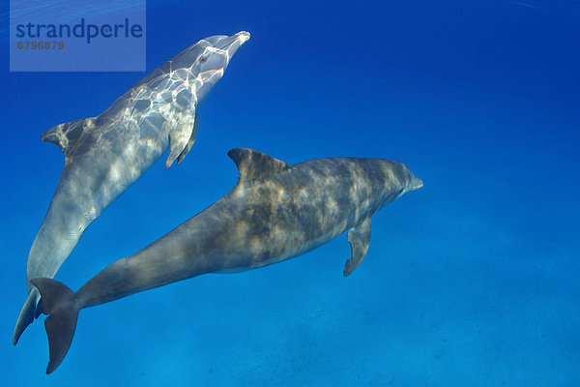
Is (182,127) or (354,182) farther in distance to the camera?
(182,127)

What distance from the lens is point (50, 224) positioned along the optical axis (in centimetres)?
589

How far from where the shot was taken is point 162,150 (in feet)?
25.2

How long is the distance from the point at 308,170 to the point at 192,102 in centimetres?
369

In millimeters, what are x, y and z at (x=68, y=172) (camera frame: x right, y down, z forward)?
(-3911, -366, 6258)

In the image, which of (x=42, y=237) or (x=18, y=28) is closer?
(x=42, y=237)

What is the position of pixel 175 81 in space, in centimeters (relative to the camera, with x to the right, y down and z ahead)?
(-257, -251, 797)

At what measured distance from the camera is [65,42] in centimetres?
2538

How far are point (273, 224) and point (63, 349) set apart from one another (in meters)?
2.90

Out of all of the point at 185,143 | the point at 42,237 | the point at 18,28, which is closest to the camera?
the point at 42,237

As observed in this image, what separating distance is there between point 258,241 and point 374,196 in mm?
2740

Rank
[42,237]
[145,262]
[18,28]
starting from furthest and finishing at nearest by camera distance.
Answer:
1. [18,28]
2. [42,237]
3. [145,262]

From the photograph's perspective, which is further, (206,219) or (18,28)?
(18,28)

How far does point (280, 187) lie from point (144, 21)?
2576cm

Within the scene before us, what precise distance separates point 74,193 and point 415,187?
6887 millimetres

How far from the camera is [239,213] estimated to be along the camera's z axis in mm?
4953

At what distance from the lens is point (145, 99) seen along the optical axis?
294 inches

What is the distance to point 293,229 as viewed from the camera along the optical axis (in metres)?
5.48

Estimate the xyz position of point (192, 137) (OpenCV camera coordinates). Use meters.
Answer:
(-2.21, -1.26, 8.07)

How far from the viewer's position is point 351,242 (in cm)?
684

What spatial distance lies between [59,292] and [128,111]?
4.18 metres

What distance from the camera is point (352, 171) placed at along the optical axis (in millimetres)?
6473

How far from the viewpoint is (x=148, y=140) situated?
723cm
